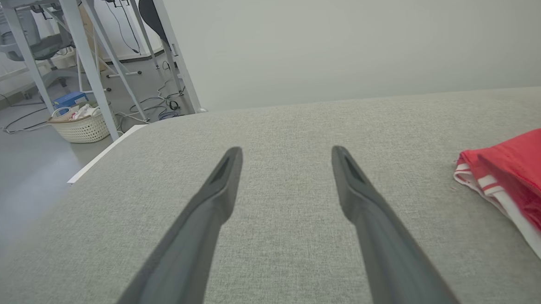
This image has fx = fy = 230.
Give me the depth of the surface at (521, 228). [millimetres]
169 millimeters
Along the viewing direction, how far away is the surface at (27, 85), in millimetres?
2410 millimeters
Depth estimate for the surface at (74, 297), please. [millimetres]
203 millimeters
